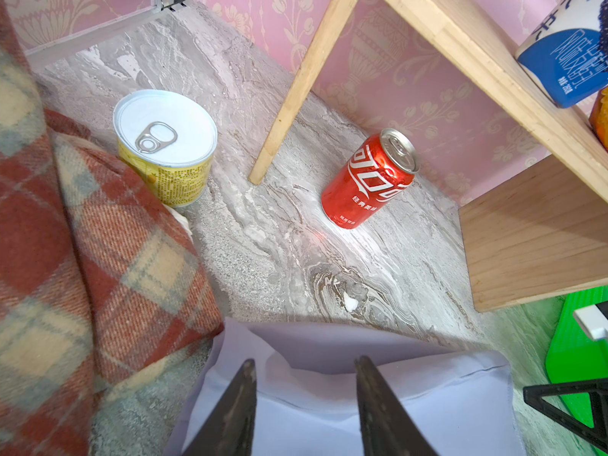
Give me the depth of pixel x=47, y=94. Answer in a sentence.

Pixel x=47, y=94 appears at a camera distance of 23.7 centimetres.

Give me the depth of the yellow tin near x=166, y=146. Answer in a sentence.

The yellow tin near x=166, y=146 appears at a camera distance of 20.2 centimetres.

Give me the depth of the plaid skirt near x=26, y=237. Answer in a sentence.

The plaid skirt near x=26, y=237 appears at a camera distance of 13.3 centimetres.

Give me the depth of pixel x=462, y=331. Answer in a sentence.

Pixel x=462, y=331 appears at a camera distance of 36.0 centimetres.

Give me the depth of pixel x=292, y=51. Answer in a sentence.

Pixel x=292, y=51 appears at a camera distance of 43.2 centimetres.

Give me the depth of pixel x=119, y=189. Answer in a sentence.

Pixel x=119, y=189 appears at a camera distance of 16.3 centimetres.

